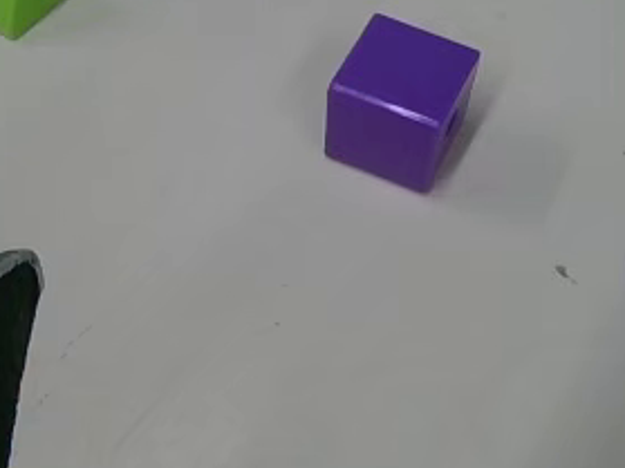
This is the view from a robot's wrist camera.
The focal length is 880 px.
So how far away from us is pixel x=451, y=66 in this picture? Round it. 21 centimeters
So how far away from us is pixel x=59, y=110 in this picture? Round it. 23 centimeters
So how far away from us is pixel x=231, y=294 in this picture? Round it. 20 centimeters
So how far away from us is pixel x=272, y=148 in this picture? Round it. 23 centimeters
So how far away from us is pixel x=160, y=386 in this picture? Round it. 19 centimeters
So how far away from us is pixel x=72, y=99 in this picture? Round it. 23 centimeters
